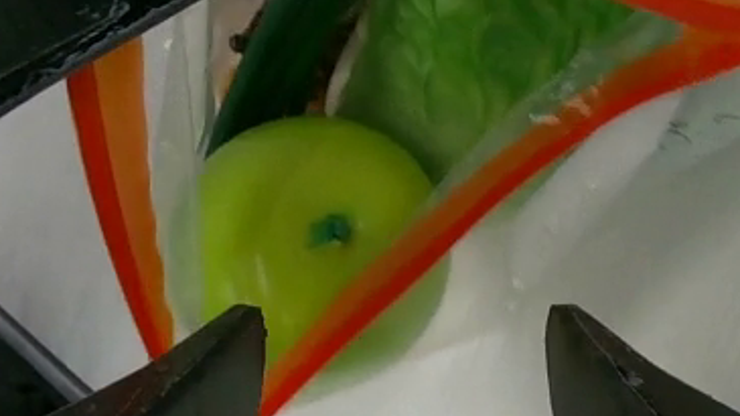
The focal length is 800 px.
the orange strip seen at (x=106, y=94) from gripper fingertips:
6.7 cm
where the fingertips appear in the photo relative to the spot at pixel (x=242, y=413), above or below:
above
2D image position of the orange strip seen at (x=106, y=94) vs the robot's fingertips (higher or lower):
higher
